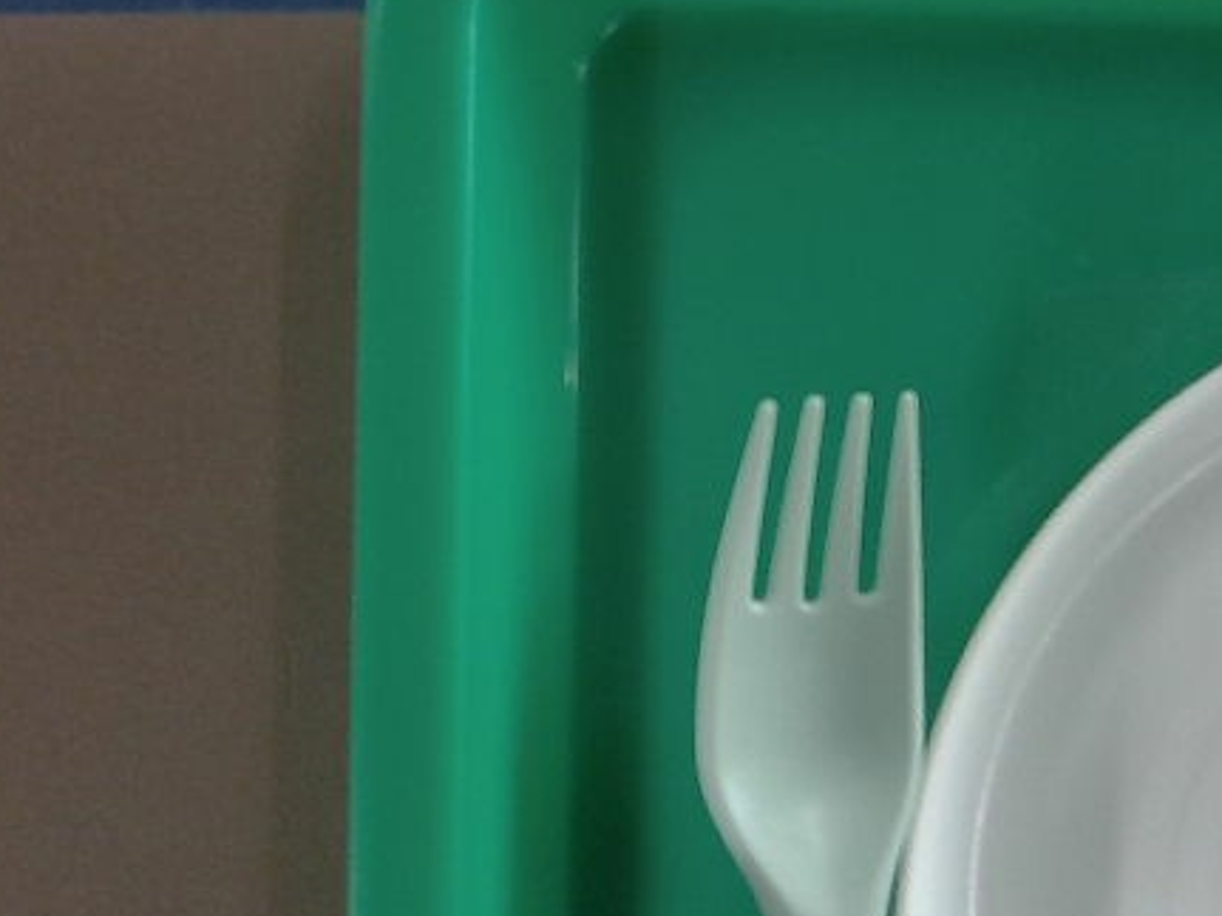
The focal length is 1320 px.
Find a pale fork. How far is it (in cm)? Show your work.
Location: (809, 682)
Endpoints: (698, 744), (920, 744)
Apparent size = 920 - 698 = 222 px
True size ≈ 2.7 cm
Depth = focal length * true size / apparent size = 1320 * 2.7 / 222 = 16.1 cm
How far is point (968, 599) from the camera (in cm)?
19.3
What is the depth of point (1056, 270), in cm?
19.3
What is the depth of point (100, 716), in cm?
19.7
